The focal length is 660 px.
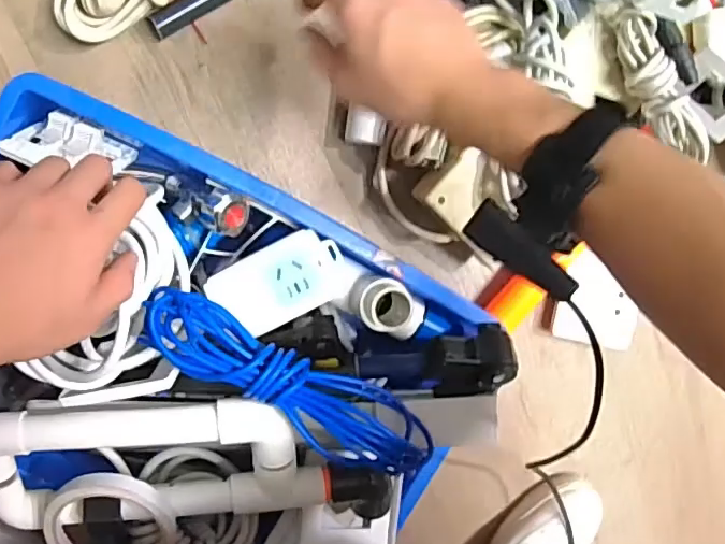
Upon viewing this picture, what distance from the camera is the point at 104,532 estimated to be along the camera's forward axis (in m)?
0.431

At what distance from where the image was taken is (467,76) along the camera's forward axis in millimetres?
357

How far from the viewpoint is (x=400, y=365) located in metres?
0.503

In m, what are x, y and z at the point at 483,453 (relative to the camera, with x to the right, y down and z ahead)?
(0.122, 0.178, 0.633)

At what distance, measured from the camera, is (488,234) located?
1.155 ft

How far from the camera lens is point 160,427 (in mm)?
436

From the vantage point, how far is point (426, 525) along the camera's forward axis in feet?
2.084

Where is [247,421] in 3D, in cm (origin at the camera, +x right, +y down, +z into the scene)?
(-7.4, 9.6, 41.3)

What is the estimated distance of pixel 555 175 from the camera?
321 millimetres

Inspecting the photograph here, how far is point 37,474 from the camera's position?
0.461 m

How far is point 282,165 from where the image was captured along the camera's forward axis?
54.7 centimetres
